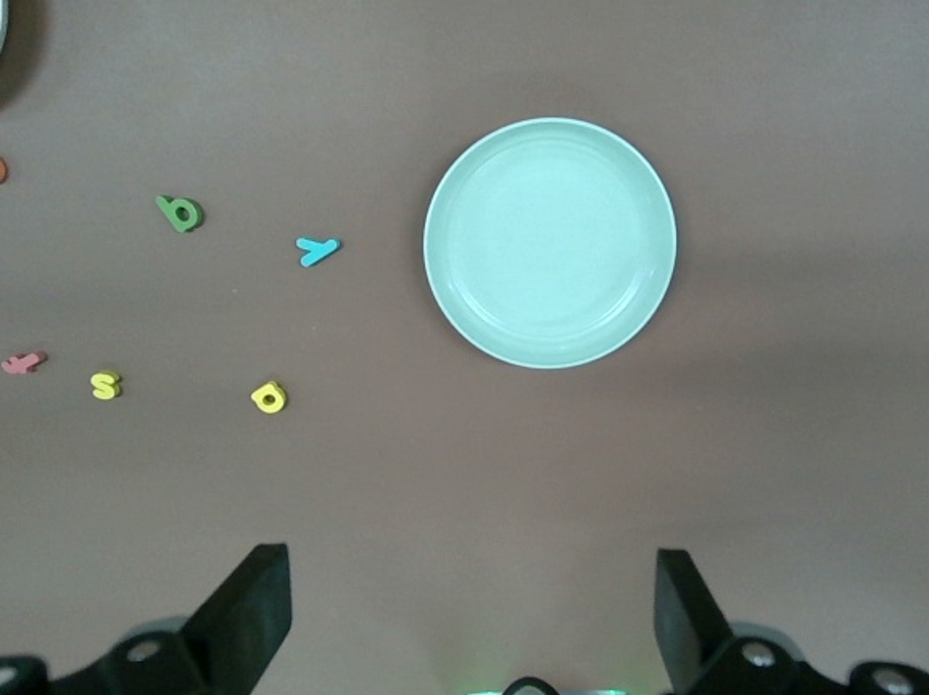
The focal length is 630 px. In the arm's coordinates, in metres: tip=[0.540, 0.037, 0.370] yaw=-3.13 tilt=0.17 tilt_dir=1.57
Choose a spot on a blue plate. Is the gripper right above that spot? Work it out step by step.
Blue plate: at (549, 245)
Going straight down, the gripper lands at: (502, 282)
Error right in the image: about 0.038 m
Error up in the image: about 0.031 m
Image right, in the arm's axes = (cos(yaw), sin(yaw)) = (cos(-3.13), sin(-3.13)) = (-1.000, -0.012)
Image up, in the arm's axes = (-sin(yaw), cos(yaw)) = (0.012, -1.000)
Move = error right * image right + error up * image up = 0.038 * (-1.000, -0.012) + 0.031 * (0.012, -1.000) = (-0.038, -0.031) m
New position = tip + move = (0.540, 0.037) + (-0.038, -0.031) = (0.502, 0.006) m
Distance to move = sqrt((-0.038)^2 + (-0.031)^2) = 0.049 m
Lined up (within 0.02 m)? 0.049 >= 0.02, so no
